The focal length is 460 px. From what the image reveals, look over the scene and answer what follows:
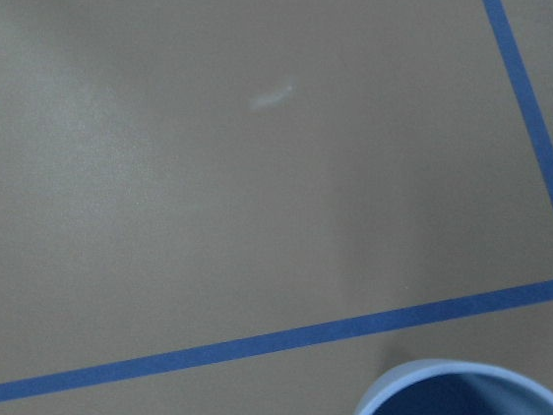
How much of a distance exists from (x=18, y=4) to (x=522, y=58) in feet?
1.101

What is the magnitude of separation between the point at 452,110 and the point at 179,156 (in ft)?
0.536

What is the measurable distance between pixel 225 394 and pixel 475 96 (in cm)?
21.8

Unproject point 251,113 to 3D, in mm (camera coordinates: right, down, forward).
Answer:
(-15, -57, 281)

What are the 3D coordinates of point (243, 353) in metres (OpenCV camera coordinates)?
(-0.018, 0.080, 0.251)

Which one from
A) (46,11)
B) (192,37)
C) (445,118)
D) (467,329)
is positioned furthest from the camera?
(46,11)

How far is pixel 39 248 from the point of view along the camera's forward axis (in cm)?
28.5

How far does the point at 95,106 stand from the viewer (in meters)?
0.300

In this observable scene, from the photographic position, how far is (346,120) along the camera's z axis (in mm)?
270

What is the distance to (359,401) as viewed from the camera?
0.777ft

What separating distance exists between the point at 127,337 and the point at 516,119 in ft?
0.829

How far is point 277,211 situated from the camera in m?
0.265

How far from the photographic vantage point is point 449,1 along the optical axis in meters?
0.275

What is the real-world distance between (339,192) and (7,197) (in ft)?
0.691

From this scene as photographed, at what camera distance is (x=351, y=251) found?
0.831ft

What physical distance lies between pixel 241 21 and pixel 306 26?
0.139 ft

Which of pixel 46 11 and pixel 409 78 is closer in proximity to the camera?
pixel 409 78

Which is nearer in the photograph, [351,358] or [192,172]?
[351,358]

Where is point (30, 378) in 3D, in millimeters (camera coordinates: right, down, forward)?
(-142, 99, 268)

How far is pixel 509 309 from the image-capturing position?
0.768 feet

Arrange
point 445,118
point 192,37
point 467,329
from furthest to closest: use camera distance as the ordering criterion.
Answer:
point 192,37
point 445,118
point 467,329

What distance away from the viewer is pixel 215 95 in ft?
0.943

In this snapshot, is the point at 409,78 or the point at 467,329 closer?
the point at 467,329
